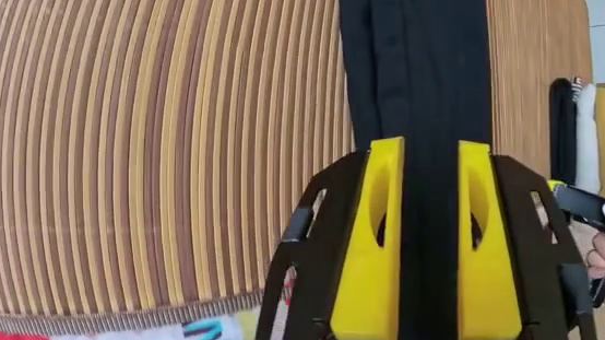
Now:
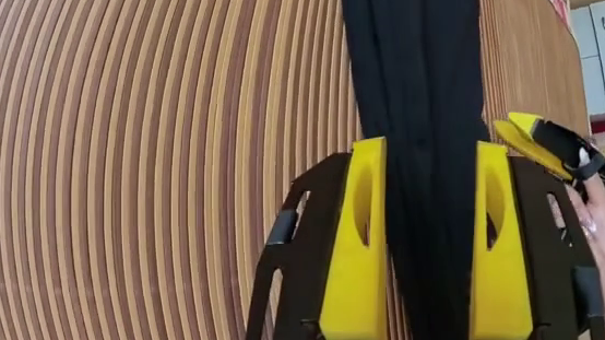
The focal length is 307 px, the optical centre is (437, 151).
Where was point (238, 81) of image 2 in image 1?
out of view
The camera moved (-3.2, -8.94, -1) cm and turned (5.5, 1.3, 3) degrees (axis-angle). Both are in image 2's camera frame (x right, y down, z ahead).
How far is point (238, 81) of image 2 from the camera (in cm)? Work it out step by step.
Same point in image 1: out of view, so can't triangulate
Depth: about 15.3 cm
